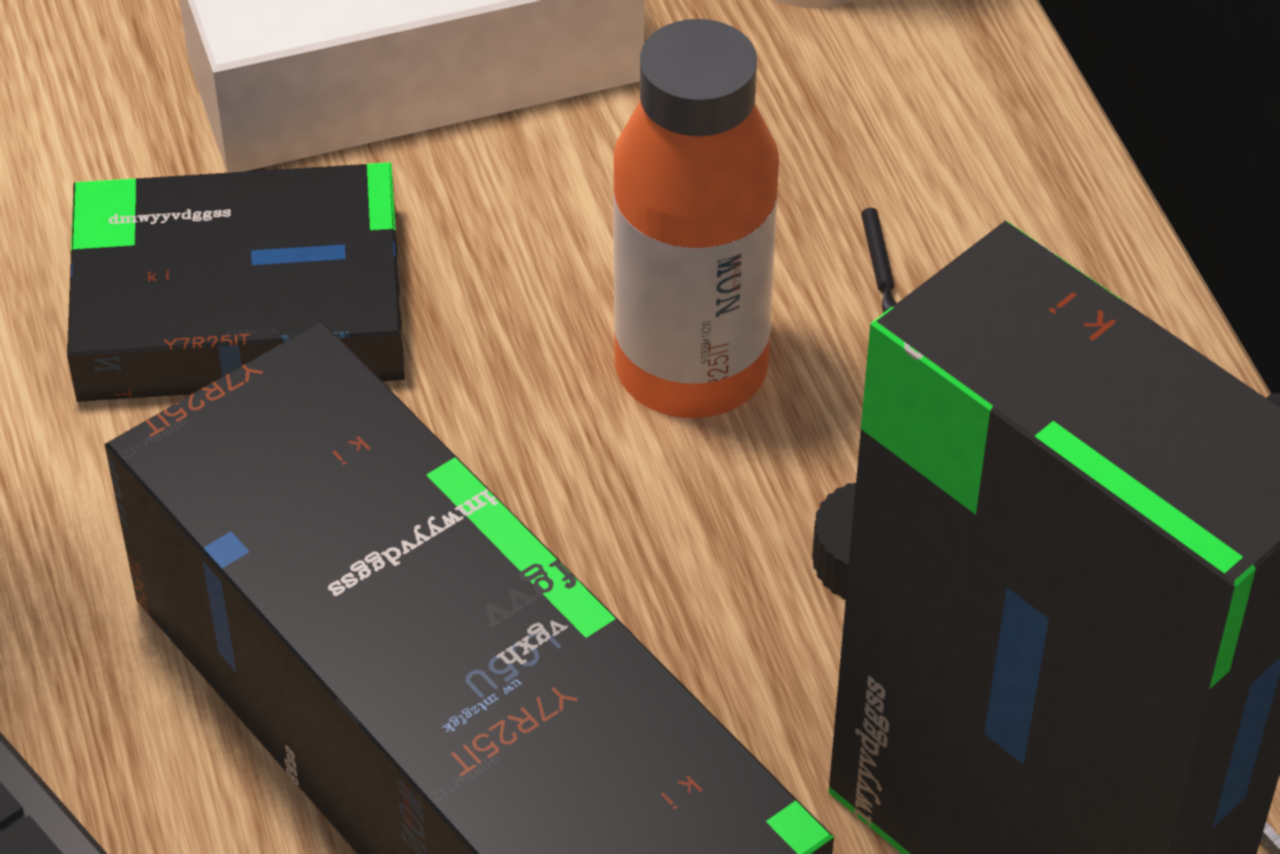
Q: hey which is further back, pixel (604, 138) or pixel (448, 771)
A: Pixel (604, 138)
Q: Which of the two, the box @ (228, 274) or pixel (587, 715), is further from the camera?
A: The box @ (228, 274)
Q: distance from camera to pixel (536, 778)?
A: 706mm
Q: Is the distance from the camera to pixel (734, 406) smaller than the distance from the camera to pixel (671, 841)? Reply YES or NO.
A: NO
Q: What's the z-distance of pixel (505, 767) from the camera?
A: 707mm
